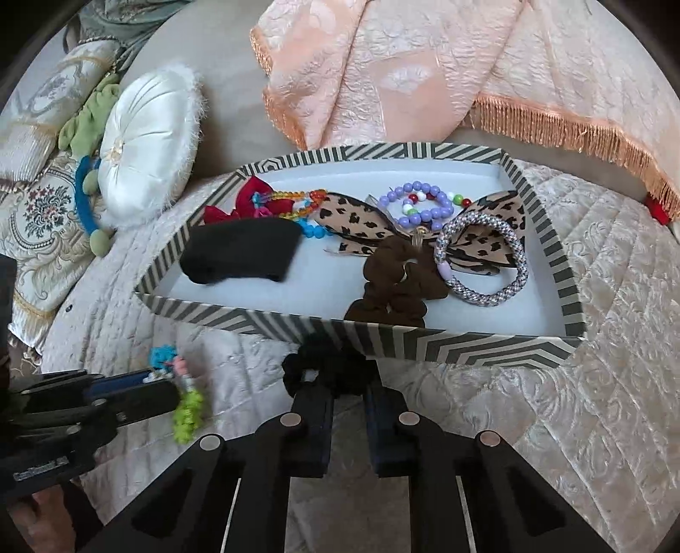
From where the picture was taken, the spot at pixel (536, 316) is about 130 mm away.
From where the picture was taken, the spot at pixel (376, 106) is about 286 mm away.
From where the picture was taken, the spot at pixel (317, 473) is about 65 mm away.
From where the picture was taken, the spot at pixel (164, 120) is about 305 mm away.
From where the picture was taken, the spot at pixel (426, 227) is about 192 mm away.
